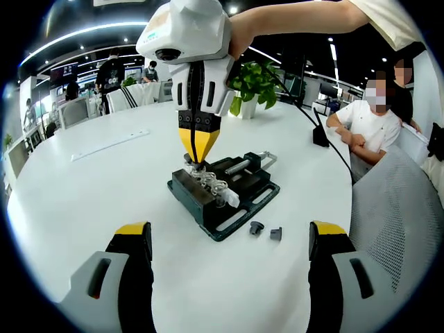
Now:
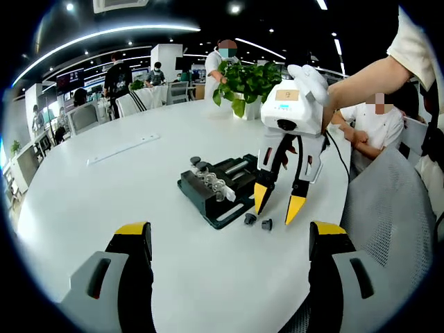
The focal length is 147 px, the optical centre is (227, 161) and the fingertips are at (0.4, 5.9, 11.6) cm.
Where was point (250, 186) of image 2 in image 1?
[254, 189]
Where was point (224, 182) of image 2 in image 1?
[226, 184]
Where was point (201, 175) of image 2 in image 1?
[197, 174]
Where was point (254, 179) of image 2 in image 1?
[259, 180]
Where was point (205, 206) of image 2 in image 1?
[202, 213]
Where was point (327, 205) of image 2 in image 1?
[333, 210]
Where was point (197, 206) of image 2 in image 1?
[192, 213]
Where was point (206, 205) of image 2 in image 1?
[204, 212]
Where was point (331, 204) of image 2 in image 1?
[337, 208]
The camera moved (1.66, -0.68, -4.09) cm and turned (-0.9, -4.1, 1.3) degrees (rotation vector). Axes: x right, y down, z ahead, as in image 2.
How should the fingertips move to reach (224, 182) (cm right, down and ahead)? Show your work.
In image 1: (226, 184)
Lens distortion: small
Corrected for the turn = (226, 184) rotated by (0.9, 4.1, -1.3) degrees = (237, 182)
Parallax in x = 237 - 224 = 13 px
Pixels from centre = 237 - 227 = 10 px
Depth = (focal length × move right - pixels from centre × move ahead) / parallax = (147 × 1.66 - 10 × (-4.09)) / 13 = (244.02 - (-40.9)) / 13 = 284.92 / 13 = 21.9 cm
Right of the camera = (x - centre x) × depth / focal length = (224 - 227) × 21.9 / 147 = -0.4 cm
Down from the camera = (y - centre y) × depth / focal length = (182 - 161) × 21.9 / 147 = 3.1 cm
Offset = (right, down, depth) - fingertips = (-0.4, 3.1, 21.9) - (0.4, 5.9, 11.6) = (-0.8, -2.8, 10.3) cm
Between the fingers? no
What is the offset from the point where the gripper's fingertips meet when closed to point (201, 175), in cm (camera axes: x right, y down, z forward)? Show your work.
In image 1: (197, 174)
Lens distortion: small
Corrected for the turn = (197, 174) rotated by (0.9, 4.1, -1.3) degrees = (208, 172)
Parallax in x = 208 - 201 = 7 px, too small to triangulate
Depth ≈ 24.1 cm
Right of the camera = (x - centre x) × depth / focal length = (201 - 227) × 24.1 / 147 = -4.3 cm
Down from the camera = (y - centre y) × depth / focal length = (175 - 161) × 24.1 / 147 = 2.3 cm
Offset = (right, down, depth) - fingertips = (-4.3, 2.3, 24.1) - (0.4, 5.9, 11.6) = (-4.7, -3.6, 12.5) cm
Between the fingers? no
